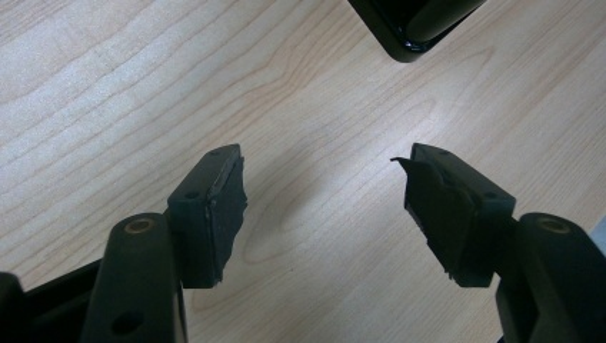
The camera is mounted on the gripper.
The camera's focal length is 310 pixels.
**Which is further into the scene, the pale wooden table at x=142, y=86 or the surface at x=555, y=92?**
The surface at x=555, y=92

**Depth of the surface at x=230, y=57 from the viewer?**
Approx. 5.6in

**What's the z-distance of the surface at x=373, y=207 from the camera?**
Approx. 6.1in

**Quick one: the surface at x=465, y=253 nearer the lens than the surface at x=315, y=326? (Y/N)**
Y

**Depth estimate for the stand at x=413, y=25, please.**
Approx. 5.6in

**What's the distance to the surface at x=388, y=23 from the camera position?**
Approx. 5.8in

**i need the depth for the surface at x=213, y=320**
Approx. 5.4in

